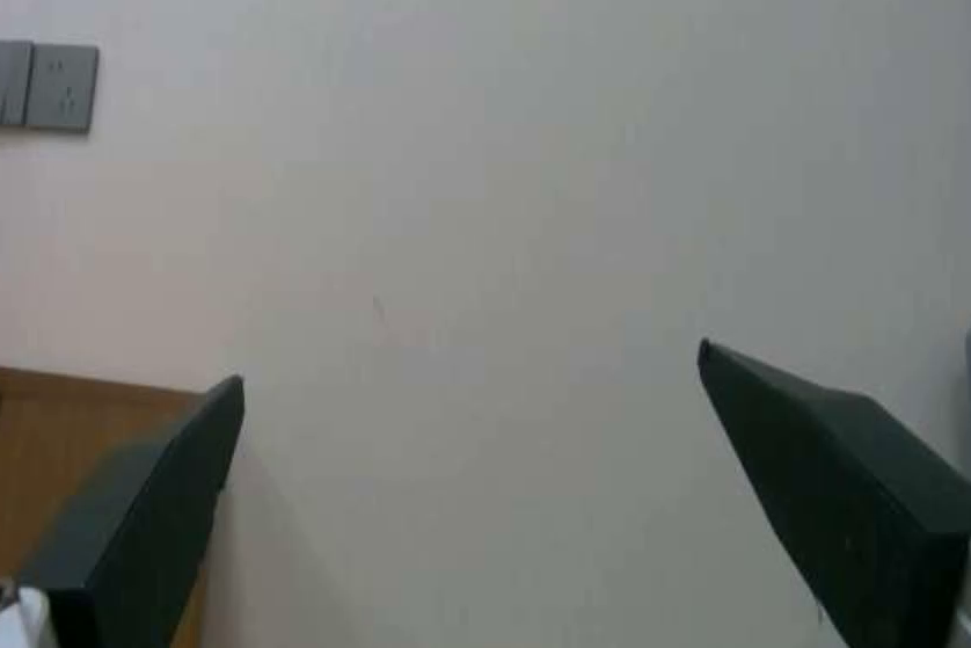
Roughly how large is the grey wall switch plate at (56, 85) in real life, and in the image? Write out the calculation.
True span ≈ 9.0 cm
Edge pixels: (30, 83), (94, 90)
Span in pixels = sqrt((94 - 30)^2 + (90 - 83)^2) = 64 px
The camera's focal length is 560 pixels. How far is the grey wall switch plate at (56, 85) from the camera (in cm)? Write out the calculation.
Distance from the camera = focal length * true span / span in pixels = 560 * 9.0 / 64 = 78.8 cm
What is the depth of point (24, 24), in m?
0.771
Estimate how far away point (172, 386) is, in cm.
72.0
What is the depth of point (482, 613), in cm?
68.2
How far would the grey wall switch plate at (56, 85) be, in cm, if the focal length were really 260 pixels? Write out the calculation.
Distance from the camera = focal length * true span / span in pixels = 260 * 9.0 / 64 = 36.6 cm
